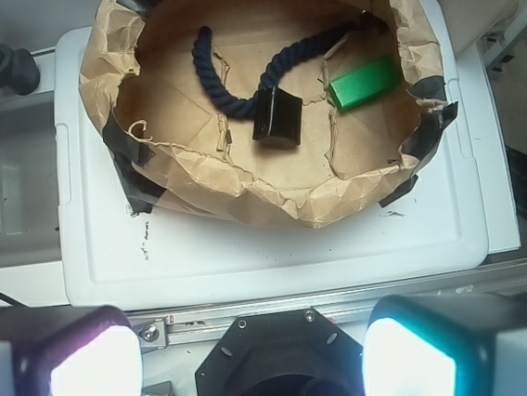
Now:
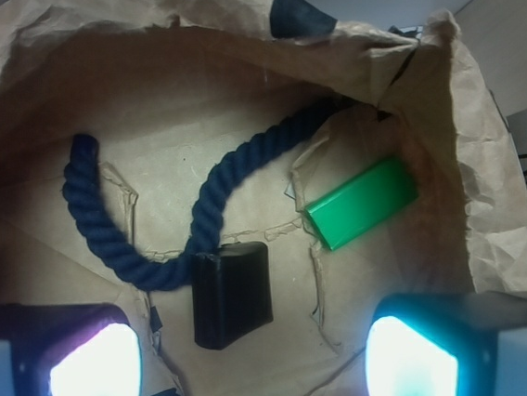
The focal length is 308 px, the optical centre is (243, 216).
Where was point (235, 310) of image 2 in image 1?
[278, 121]
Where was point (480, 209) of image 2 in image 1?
[403, 34]
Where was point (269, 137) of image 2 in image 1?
[311, 41]
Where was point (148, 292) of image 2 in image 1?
[227, 118]
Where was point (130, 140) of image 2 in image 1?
[230, 36]
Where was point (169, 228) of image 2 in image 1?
[245, 87]
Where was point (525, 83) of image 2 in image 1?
[477, 18]
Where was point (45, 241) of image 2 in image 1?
[173, 84]
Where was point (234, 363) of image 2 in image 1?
[271, 173]
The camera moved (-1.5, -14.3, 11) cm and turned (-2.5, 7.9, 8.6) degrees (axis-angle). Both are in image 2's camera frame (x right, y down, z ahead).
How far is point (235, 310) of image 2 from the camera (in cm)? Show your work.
Match in image 1: (278, 121)
Lens distortion: small
With the camera's turn undone = (278, 121) rotated by (2.5, -7.9, -8.6) degrees = (220, 105)
Disparity in y = 105 - 310 = -205 px
Pixels from centre = 105 - 216 = -111 px
Depth = (focal length * move down - pixels from centre * move ahead) / disparity = (308 * (-14.3) - (-111) * 11) / (-205) = (-4404.4 - (-1221)) / (-205) = -3183.4 / (-205) = 15.5 cm
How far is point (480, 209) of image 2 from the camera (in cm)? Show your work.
Match in image 1: (403, 34)
Lens distortion: too large to triangulate
Estimated depth: about 9.3 cm
